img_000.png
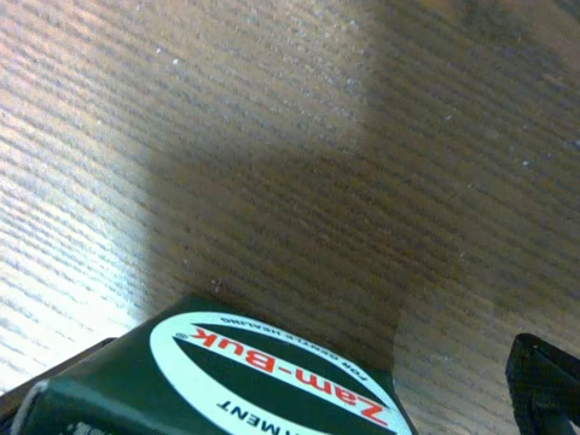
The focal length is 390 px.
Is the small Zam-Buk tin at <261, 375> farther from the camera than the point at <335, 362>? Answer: Nope.
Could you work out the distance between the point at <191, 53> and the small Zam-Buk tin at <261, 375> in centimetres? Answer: About 8.1 centimeters.
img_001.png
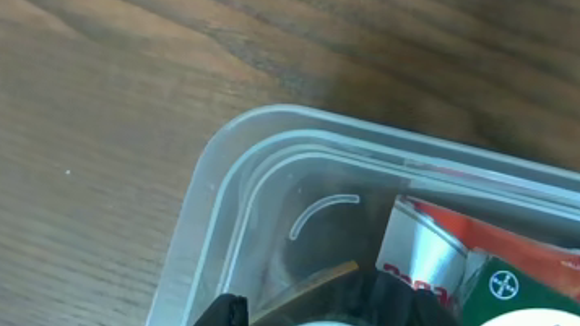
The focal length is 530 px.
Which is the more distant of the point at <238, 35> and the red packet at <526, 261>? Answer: The point at <238, 35>.
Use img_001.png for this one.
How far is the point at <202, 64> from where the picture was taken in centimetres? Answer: About 21.7 centimeters.
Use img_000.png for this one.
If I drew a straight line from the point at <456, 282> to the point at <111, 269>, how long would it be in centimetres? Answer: About 9.7 centimeters.
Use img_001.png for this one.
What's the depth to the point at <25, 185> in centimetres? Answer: About 21.9 centimeters.
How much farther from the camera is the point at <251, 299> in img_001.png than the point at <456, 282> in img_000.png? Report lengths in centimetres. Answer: 10.4 centimeters.
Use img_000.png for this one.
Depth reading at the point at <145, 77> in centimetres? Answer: About 10.6 centimeters.
